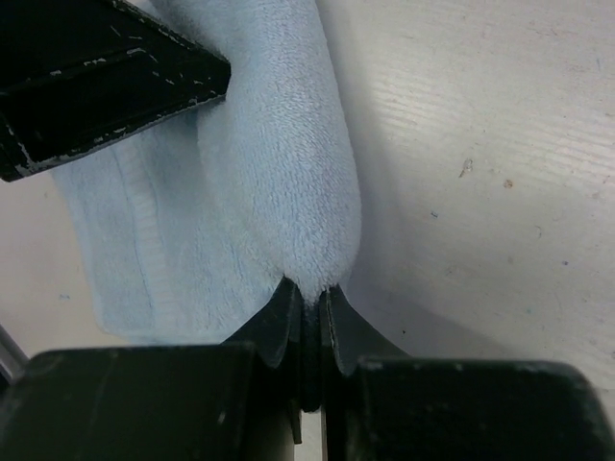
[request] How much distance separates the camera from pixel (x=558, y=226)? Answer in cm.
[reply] 12.3 centimetres.
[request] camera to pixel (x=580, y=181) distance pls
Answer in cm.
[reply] 11.9 centimetres.
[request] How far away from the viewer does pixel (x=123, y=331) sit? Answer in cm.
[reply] 23.6 centimetres.
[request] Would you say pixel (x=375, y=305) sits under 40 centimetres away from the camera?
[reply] Yes.
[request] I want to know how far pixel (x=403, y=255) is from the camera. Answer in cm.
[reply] 15.0 centimetres.
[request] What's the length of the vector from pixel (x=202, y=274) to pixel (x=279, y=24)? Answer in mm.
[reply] 120 millimetres.
